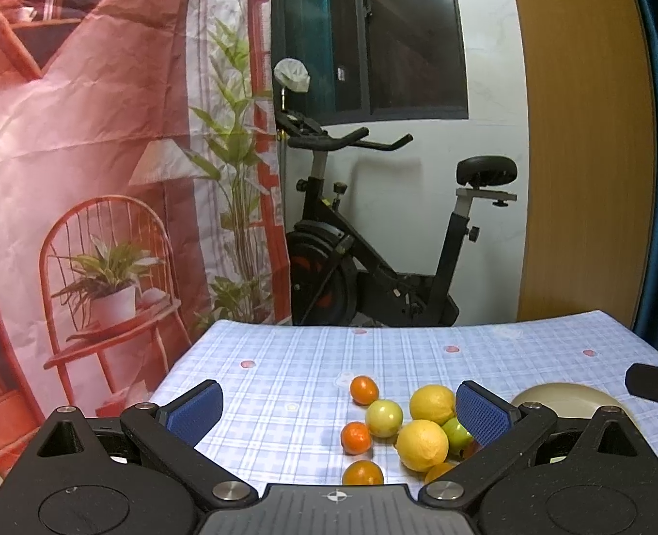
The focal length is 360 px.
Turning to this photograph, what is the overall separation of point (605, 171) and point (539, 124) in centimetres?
18.0

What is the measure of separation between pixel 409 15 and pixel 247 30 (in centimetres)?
76.1

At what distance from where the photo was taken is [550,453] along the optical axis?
0.241 ft

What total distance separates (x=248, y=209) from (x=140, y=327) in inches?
21.15

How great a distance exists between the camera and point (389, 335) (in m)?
0.665

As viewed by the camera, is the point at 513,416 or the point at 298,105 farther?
the point at 298,105

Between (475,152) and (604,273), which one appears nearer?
(604,273)

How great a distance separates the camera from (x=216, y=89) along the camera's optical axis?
1.023m

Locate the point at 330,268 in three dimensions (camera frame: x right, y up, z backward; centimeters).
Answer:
(0.4, -0.4, -140.9)

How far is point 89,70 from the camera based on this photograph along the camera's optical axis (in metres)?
0.663

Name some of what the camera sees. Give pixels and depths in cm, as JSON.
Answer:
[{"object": "lemon", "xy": [421, 445], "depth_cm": 33.0}]

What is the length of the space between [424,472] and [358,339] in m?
0.346

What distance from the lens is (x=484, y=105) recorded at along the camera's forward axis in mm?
1216

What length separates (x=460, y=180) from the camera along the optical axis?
1018 millimetres

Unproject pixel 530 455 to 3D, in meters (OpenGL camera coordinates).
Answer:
(0.046, -0.042, -0.066)

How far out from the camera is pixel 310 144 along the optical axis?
1136 mm

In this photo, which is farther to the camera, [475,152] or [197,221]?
[475,152]

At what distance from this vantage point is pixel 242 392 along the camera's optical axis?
0.511m
